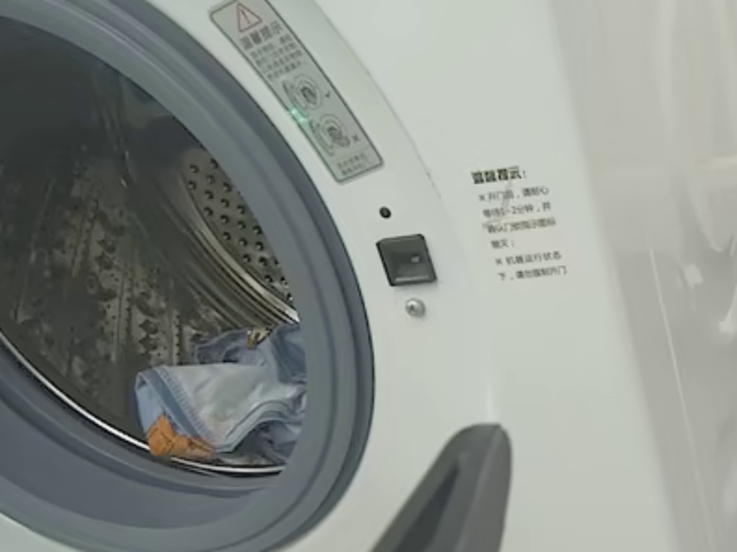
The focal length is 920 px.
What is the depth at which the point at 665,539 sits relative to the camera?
38.2cm

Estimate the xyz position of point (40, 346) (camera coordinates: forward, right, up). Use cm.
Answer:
(67.8, -20.5, -4.8)

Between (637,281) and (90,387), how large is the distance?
42.2 cm

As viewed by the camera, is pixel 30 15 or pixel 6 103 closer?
pixel 30 15

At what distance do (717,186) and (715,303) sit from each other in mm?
75

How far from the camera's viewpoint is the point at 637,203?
37.6 cm

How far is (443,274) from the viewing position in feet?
1.304

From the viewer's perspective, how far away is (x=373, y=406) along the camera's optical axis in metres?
0.454

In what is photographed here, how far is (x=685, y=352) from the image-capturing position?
41.9cm

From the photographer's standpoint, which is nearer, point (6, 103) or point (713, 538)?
point (713, 538)

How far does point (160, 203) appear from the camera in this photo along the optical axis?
0.822 metres

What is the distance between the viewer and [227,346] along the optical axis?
0.665 metres

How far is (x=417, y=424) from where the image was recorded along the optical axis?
442 mm

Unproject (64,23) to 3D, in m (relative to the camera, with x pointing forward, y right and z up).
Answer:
(0.422, -0.118, 0.102)

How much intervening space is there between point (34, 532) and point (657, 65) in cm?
44.7

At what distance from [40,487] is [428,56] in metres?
0.379

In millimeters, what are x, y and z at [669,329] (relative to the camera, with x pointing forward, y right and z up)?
(399, 134, -25)

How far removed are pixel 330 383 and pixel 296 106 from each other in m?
0.131

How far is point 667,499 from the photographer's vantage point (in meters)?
0.375

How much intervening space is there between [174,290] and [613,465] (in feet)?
1.674
